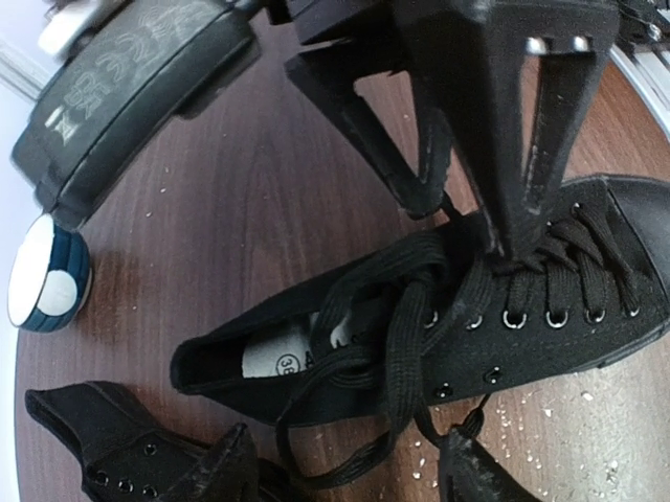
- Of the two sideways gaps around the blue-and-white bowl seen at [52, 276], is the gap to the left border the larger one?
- No.
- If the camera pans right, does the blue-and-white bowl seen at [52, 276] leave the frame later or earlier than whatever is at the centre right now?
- Earlier.
